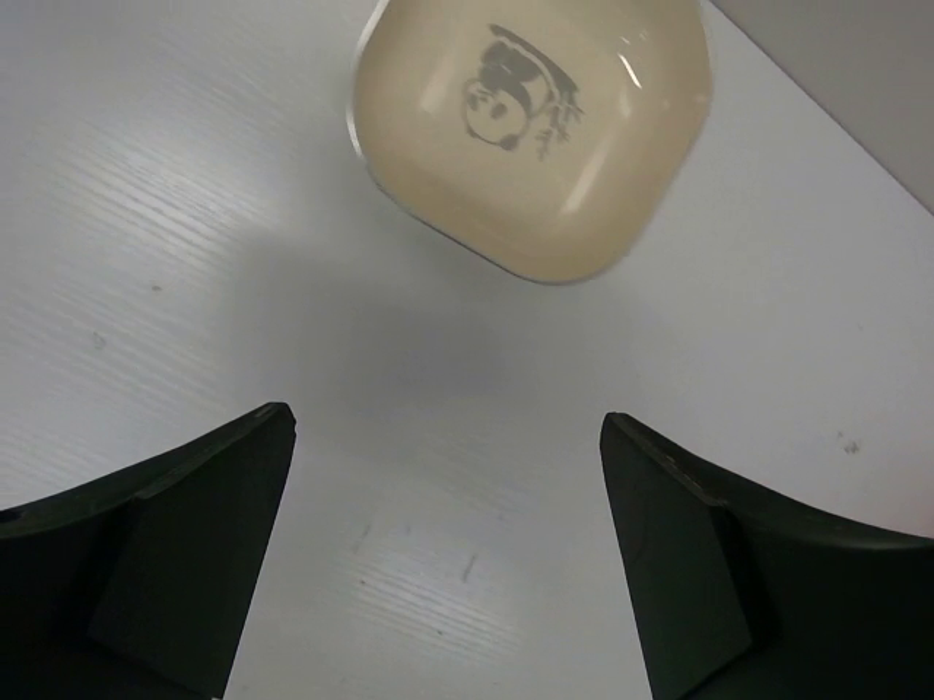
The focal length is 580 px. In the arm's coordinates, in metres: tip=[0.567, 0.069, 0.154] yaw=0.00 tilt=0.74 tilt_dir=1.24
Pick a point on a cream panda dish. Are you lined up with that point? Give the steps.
Cream panda dish: pixel (530, 127)
Where the gripper would land, going straight down: (376, 338)
Offset right in the picture ≈ 0.072 m
Offset up in the picture ≈ 0.098 m
Picture right, in the arm's axes = (cos(yaw), sin(yaw)) = (cos(0.00), sin(0.00)) = (1.000, 0.000)
Picture up, in the arm's axes = (-sin(yaw), cos(yaw)) = (0.000, 1.000)
Move = offset right × picture right + offset up × picture up = 0.072 × (1.000, 0.000) + 0.098 × (0.000, 1.000) = (0.072, 0.098) m
New position = tip + move = (0.567, 0.069) + (0.072, 0.098) = (0.639, 0.167) m
Length of the move = √(0.072² + 0.098²) = 0.122 m
Lined up (within 0.02 m)? 0.122 ≥ 0.02, so no
